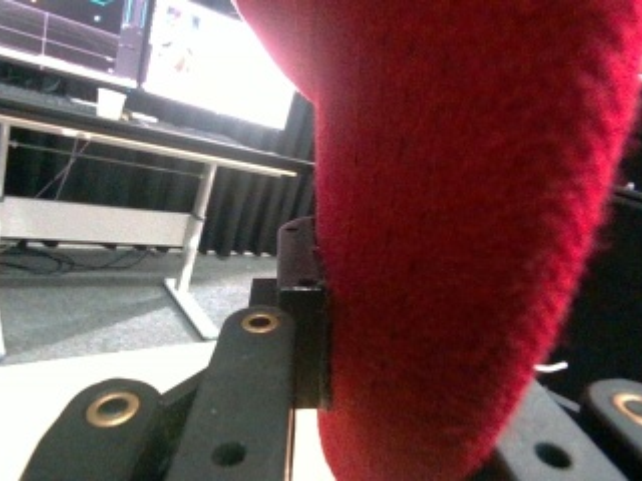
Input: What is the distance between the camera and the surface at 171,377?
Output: Around 0.50m
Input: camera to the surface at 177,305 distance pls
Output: Around 1.81m
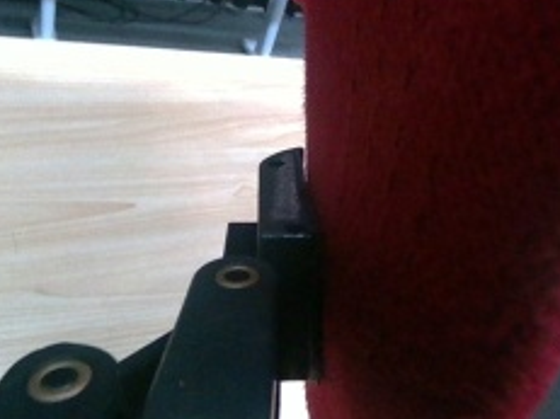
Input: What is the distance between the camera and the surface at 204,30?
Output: Around 1.92m
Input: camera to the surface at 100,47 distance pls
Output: Around 0.41m
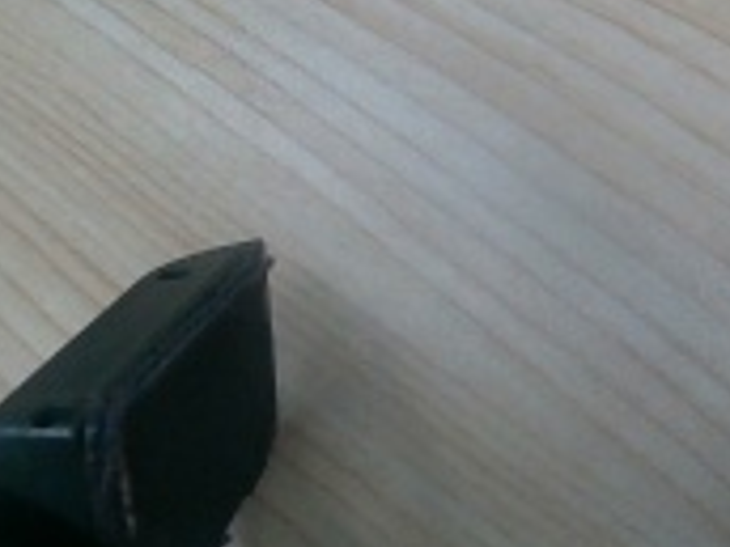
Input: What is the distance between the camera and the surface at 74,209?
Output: Around 0.13m
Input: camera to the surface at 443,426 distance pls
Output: Around 0.11m
